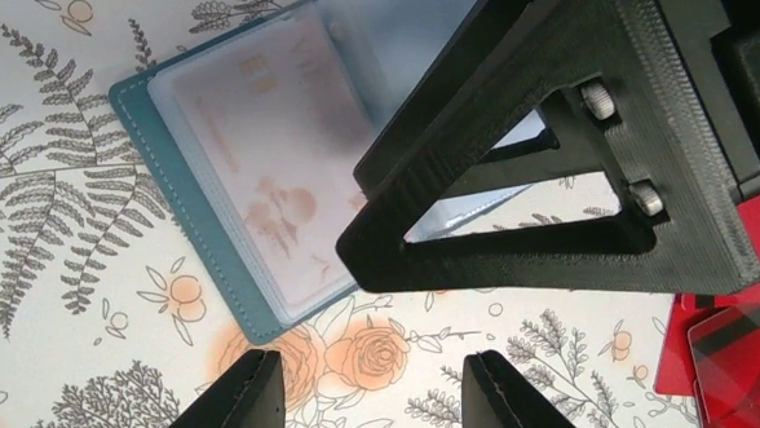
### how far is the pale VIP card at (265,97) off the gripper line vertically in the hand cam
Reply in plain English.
16 mm up relative to the gripper axis.

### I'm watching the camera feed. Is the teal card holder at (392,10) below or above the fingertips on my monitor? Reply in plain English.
The teal card holder at (392,10) appears above the fingertips in the 2D image.

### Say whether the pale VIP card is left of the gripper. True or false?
true

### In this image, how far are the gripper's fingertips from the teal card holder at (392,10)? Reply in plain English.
I'd put it at 144 mm.

